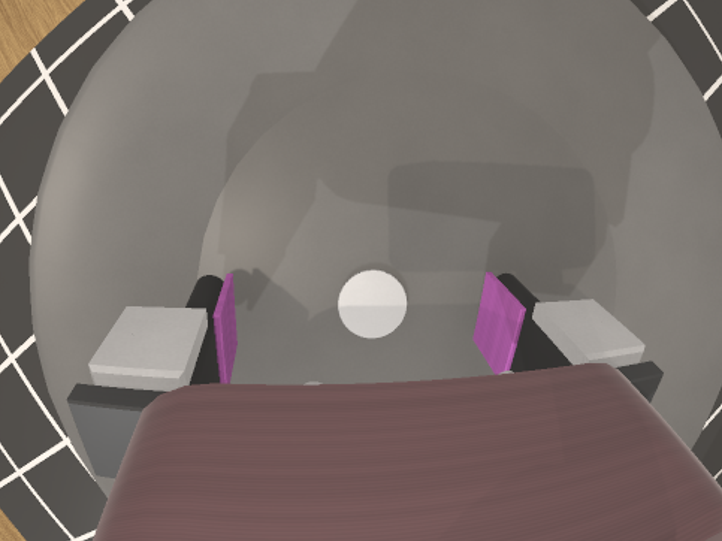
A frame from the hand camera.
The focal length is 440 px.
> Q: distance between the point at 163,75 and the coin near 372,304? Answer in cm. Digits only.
9.5
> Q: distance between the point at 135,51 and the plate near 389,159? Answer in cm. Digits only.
8.6
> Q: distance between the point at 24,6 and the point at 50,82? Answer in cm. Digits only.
99.3
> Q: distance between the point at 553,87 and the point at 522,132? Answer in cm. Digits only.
2.0
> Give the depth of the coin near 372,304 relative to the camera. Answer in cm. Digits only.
13.4
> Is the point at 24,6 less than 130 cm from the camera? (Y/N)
Y
